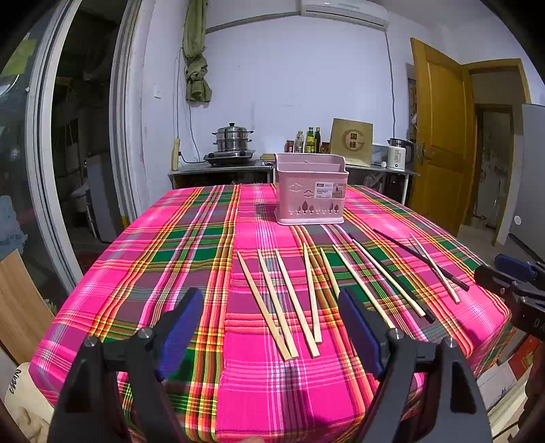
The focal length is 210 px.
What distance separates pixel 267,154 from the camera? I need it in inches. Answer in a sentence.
The distance from the camera to pixel 267,154 is 60.1 in.
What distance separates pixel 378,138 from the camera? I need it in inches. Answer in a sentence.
The distance from the camera to pixel 378,138 is 62.4 in.
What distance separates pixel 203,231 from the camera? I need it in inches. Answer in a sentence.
The distance from the camera to pixel 203,231 is 15.6 in.
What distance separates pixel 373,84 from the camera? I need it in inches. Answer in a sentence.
The distance from the camera to pixel 373,84 is 53.6 in.
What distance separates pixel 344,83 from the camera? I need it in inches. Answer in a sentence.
The distance from the camera to pixel 344,83 is 55.0 in.
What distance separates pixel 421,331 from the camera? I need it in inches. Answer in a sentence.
The distance from the camera to pixel 421,331 is 6.6 in.
